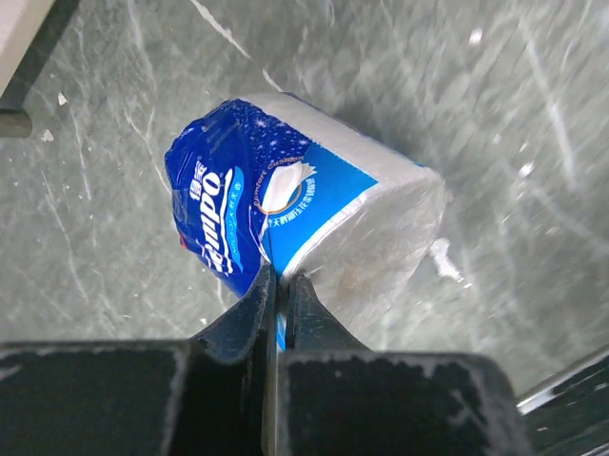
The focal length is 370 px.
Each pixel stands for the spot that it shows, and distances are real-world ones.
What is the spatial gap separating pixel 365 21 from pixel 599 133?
170mm

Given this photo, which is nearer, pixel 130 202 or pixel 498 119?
pixel 498 119

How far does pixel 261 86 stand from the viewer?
28.3 centimetres

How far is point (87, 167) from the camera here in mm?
334

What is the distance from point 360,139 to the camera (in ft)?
0.526

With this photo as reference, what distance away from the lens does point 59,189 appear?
0.346 metres

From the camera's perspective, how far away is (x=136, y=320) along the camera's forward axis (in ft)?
1.171

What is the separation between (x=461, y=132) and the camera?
0.257m

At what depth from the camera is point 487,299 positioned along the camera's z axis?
10.88 inches

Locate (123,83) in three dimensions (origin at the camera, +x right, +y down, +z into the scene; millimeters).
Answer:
(-151, -123, 308)

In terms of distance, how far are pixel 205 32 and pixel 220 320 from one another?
0.266m

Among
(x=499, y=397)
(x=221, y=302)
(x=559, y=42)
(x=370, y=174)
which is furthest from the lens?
(x=221, y=302)

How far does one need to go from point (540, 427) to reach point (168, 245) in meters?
0.338

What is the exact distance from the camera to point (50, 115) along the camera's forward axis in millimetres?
331

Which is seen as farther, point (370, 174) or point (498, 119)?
point (498, 119)

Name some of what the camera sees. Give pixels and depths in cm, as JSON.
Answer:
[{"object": "roll", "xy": [295, 223], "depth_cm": 13.6}]

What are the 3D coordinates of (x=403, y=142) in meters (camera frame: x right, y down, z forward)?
(0.072, -0.063, 0.267)

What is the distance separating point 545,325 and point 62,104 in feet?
1.424
